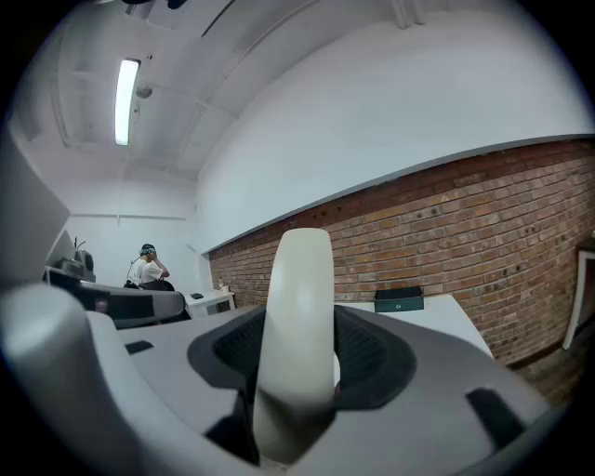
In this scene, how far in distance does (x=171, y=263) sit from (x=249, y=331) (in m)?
3.137

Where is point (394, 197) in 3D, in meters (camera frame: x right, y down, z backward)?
(0.549, -0.230, -0.705)

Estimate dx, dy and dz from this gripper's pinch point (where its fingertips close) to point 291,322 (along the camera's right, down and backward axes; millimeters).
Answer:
(2, 2, 24)

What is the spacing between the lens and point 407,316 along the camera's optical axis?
0.493 m

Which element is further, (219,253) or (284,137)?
(219,253)

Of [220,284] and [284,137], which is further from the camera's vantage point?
[220,284]

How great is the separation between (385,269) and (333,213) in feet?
1.596

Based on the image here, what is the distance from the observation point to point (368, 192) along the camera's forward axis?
79.4cm

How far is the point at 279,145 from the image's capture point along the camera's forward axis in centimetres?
103.6

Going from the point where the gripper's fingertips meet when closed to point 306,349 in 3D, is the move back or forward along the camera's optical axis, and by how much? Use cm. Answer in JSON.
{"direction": "back", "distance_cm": 3.0}

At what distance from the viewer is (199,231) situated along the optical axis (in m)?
2.426

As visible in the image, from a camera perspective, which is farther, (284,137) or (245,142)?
(245,142)

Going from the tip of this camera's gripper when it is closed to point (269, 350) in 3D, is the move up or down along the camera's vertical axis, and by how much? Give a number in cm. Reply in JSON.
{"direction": "down", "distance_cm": 2.1}

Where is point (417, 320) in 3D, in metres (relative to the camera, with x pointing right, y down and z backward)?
(0.507, 0.355, -0.442)

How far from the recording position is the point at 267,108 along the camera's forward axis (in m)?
1.157

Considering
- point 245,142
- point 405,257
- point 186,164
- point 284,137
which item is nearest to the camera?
point 405,257

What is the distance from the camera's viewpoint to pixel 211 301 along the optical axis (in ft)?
5.238

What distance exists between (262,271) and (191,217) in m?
2.340

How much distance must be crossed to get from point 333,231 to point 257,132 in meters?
1.292

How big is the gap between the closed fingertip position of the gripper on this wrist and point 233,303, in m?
2.112

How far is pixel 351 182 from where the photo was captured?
2.335 feet

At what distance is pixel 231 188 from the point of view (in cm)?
153.8

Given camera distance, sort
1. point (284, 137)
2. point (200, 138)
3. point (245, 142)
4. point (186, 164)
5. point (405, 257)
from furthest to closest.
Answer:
point (186, 164)
point (200, 138)
point (245, 142)
point (284, 137)
point (405, 257)

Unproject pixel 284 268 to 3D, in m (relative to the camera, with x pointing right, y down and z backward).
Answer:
(-0.011, 0.024, -0.106)

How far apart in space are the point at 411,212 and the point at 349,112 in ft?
2.293

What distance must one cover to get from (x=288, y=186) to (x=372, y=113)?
2.331 feet

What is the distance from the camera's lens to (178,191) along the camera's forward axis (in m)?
2.398
